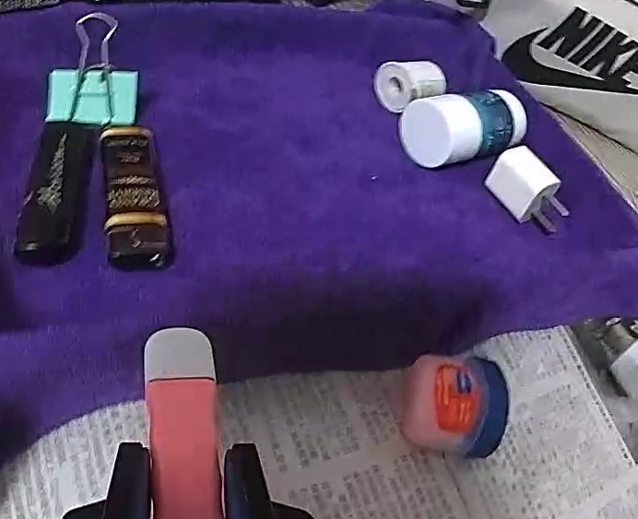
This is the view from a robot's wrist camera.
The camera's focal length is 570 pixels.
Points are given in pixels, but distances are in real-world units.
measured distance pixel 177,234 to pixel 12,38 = 144 mm
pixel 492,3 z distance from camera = 350 mm
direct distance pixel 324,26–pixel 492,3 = 125 mm
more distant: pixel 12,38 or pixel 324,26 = pixel 324,26
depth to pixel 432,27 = 356 mm
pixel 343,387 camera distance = 200 mm
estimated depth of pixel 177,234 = 218 mm
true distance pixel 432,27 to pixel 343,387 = 265 mm
